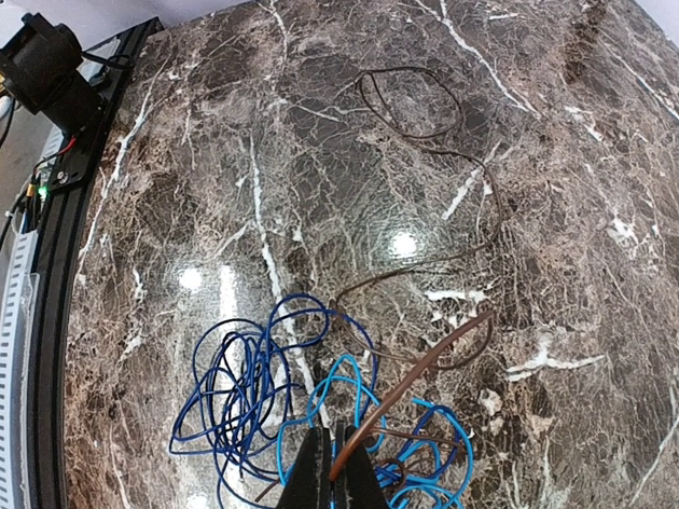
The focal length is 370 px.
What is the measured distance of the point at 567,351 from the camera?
198mm

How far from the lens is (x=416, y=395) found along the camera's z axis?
0.205m

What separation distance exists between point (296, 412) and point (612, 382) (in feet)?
0.671

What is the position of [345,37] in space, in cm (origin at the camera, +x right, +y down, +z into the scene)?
(0.7, -22.2, 33.4)

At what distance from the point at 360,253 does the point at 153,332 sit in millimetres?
162

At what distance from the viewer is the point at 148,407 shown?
22.5 cm

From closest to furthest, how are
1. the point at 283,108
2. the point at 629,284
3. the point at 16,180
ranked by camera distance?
the point at 629,284 < the point at 283,108 < the point at 16,180

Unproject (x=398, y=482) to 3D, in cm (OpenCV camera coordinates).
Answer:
(3.5, 13.2, 18.5)

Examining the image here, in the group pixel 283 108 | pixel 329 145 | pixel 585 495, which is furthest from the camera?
pixel 283 108

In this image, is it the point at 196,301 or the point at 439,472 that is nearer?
the point at 439,472

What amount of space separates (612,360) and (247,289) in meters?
0.252

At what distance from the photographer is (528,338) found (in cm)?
20.5

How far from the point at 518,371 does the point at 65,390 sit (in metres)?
0.346

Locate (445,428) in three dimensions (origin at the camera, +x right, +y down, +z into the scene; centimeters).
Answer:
(6.3, 10.2, 19.5)

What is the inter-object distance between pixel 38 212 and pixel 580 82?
582 mm

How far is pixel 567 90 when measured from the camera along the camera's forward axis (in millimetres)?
271

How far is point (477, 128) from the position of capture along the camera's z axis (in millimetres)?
267

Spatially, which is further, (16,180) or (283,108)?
(16,180)

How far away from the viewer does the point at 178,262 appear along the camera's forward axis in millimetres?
265

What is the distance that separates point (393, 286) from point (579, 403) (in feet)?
0.473

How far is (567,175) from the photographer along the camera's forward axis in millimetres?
241

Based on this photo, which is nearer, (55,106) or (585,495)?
(585,495)

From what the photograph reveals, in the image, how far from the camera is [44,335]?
10.28 inches
